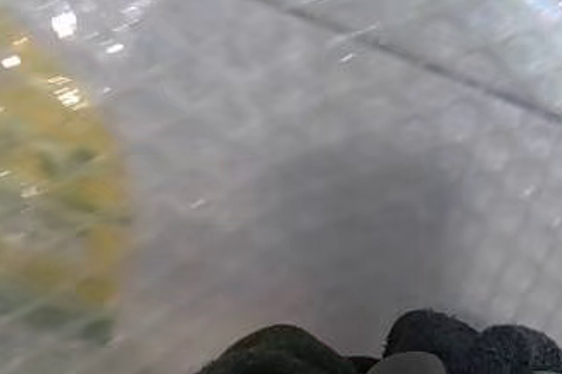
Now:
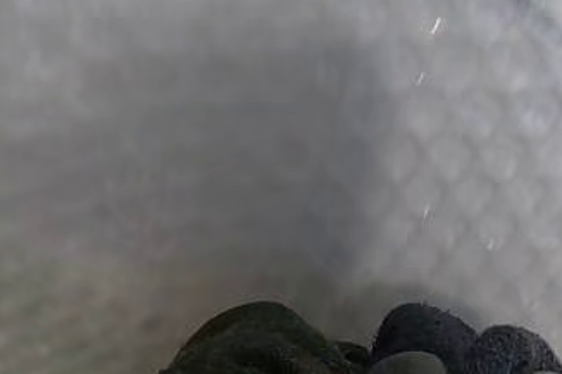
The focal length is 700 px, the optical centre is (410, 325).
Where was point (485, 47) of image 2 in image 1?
[543, 160]
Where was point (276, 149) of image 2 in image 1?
[403, 269]
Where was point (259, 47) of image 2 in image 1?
[378, 204]
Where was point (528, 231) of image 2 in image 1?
out of view
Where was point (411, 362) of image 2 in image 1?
on the gripper
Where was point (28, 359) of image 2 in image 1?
out of view
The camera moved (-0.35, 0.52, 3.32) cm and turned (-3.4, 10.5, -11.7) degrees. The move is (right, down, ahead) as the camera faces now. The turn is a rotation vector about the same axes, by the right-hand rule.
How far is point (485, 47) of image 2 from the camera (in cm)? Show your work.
Match in image 1: (543, 160)
Lens distortion: small
Without the rotation = (543, 160) rotated by (3.4, -10.5, 11.7) degrees = (449, 137)
Disparity in y = 137 - 47 = 90 px
Pixels from centre = 137 - 325 = -188 px
Depth = (focal length * move down - pixels from centre * move ahead) / disparity = (700 * 0.52 - (-188) * 3.32) / 90 = (364 - (-624.16)) / 90 = 988.16 / 90 = 11.0 cm
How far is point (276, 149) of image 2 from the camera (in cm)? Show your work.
Match in image 1: (403, 269)
Lens distortion: small
Without the rotation = (403, 269) rotated by (3.4, -10.5, 11.7) degrees = (290, 212)
Disparity in y = 212 - 149 = 63 px
Pixels from centre = 212 - 325 = -113 px
Depth = (focal length * move down - pixels from centre * move ahead) / disparity = (700 * 0.52 - (-113) * 3.32) / 63 = (364 - (-375.16)) / 63 = 739.16 / 63 = 11.7 cm
